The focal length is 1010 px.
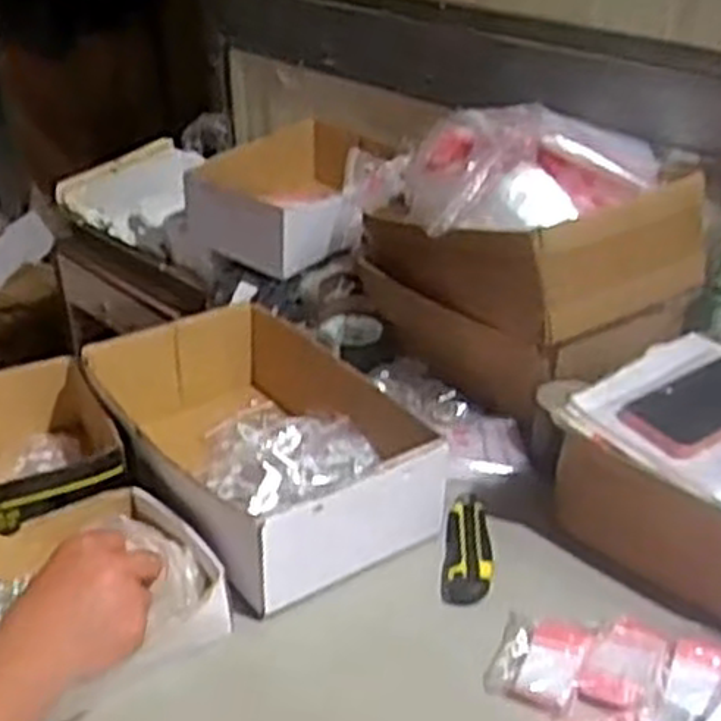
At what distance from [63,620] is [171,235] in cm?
94.1

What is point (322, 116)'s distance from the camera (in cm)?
159.7

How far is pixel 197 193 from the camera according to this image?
139.2 centimetres

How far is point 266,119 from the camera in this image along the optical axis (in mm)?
1715

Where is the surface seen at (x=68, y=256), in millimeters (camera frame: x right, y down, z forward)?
(-487, -173, 1690)

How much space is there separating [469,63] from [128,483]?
0.78 meters

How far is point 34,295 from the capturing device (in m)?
2.33

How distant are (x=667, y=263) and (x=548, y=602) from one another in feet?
1.43

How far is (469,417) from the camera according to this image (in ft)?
3.75

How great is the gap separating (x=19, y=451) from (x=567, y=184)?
2.141 ft

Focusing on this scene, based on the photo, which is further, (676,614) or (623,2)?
(623,2)

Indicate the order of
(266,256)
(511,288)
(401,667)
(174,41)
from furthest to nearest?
(174,41) > (266,256) > (511,288) > (401,667)

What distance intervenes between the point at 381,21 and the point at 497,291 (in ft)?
1.92

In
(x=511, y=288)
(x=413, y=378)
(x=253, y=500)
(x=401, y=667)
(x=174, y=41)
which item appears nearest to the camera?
(x=401, y=667)

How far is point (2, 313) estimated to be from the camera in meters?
2.34

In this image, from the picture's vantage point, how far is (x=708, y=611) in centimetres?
85.5

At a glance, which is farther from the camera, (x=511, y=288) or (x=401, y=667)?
(x=511, y=288)

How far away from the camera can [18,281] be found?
2.34 metres

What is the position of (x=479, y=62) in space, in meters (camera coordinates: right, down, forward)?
(0.154, -0.388, 1.371)

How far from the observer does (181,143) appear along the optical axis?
1.79m

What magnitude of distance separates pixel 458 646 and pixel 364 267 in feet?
1.88

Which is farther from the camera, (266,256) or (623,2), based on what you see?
(266,256)

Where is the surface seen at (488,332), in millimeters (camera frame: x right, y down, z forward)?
(138, -29, 1111)
